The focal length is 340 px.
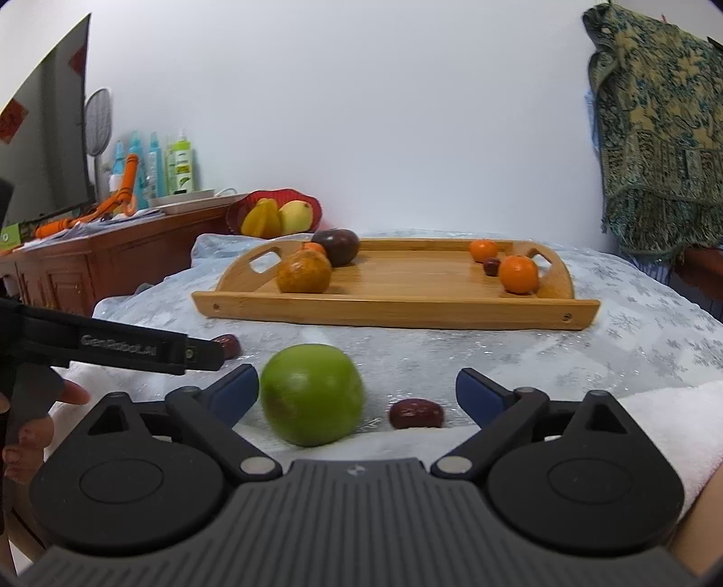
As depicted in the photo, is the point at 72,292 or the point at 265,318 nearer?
the point at 265,318

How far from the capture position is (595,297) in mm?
305

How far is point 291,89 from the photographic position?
30.17 inches

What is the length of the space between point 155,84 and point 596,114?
51.65 inches

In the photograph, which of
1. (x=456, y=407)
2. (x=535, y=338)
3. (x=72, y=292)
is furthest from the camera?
(x=72, y=292)

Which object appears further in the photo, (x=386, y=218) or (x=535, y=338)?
(x=386, y=218)

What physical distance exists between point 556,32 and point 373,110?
1.788ft

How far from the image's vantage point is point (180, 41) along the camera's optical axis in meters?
0.77

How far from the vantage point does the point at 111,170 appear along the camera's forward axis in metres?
0.66

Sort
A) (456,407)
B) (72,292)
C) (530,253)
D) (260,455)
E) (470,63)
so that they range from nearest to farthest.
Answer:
(260,455) < (456,407) < (530,253) < (72,292) < (470,63)

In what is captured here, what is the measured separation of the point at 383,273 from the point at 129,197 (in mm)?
527

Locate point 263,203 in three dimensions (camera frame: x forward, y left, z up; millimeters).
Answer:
(627, 187, 167)

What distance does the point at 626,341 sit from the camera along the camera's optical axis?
0.22 meters

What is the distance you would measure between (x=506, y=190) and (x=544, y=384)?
2.147 ft

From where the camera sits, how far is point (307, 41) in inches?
28.00

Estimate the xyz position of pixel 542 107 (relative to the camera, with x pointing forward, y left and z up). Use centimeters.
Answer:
(63.6, -44.1, 43.6)

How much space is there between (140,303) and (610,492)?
0.51m

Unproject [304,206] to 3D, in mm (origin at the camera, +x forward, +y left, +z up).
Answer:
(678, 112, 172)

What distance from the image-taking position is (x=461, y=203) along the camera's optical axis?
76.6 cm

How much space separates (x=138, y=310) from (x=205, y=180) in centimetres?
66.5

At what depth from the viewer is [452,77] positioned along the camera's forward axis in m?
0.67

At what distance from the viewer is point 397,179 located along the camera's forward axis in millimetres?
786

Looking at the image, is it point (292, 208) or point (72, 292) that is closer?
point (72, 292)
